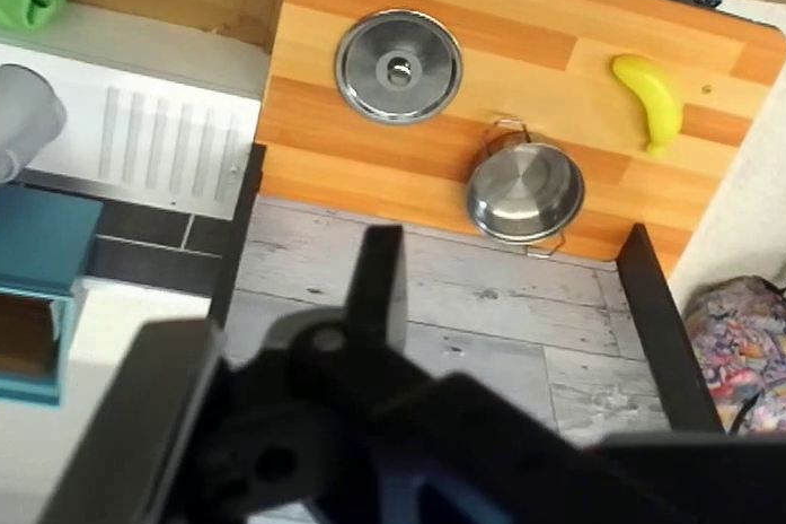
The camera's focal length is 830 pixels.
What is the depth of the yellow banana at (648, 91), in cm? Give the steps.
Physical size ≈ 8.4 cm
Endpoints: (632, 54), (672, 145)
Apparent size = √((672 − 632)² + (145 − 54)²) = 99 px
Depth = focal length × physical size ÷ apparent size = 830 × 8.4 ÷ 99 = 70.4 cm
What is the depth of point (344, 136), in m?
0.669
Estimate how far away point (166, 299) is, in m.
0.633
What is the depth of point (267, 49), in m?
0.725
